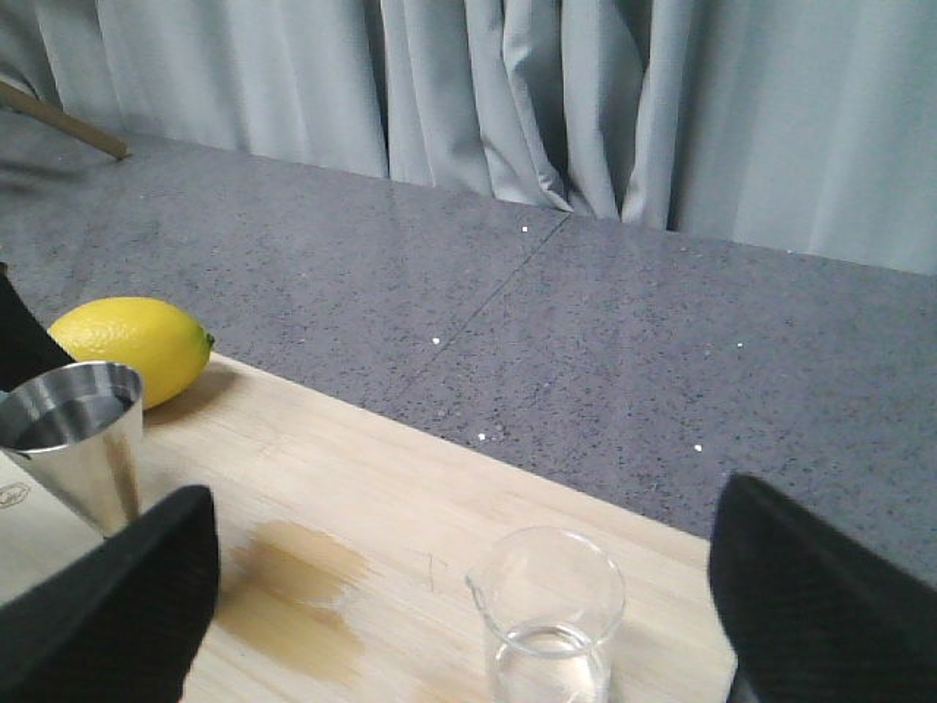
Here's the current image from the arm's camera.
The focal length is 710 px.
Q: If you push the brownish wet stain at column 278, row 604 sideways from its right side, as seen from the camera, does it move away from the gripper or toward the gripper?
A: away from the gripper
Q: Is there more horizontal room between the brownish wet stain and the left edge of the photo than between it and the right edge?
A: no
